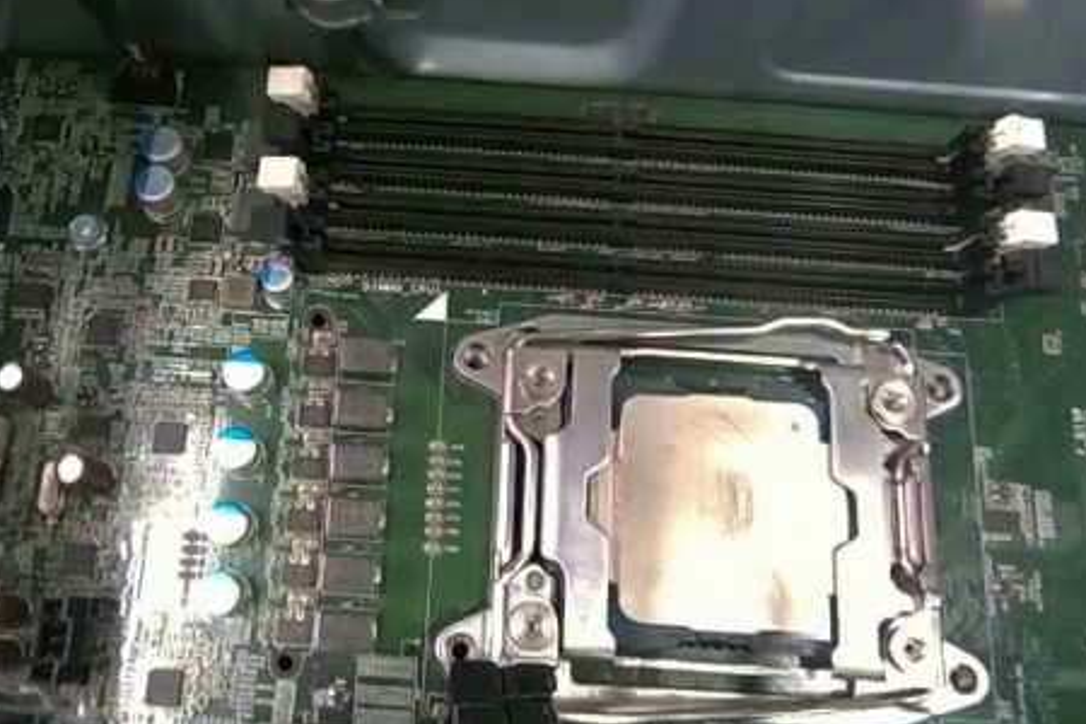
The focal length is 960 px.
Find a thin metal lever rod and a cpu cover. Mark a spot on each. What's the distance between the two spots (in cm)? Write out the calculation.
Thin metal lever rod: pixel (758, 703), depth ≈ 17.4 cm
Cpu cover: pixel (553, 476), depth ≈ 18.1 cm
Difference in the image plane ≈ 5.5 cm
Depth difference = 18.1 - 17.4 = 0.7 cm
Distance = √(difference in the image plane² + depth difference²) = √(5.5² + 0.7²) = 5.5 cm
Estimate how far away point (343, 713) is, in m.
0.173
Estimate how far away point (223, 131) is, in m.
0.204
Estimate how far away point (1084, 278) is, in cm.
20.1
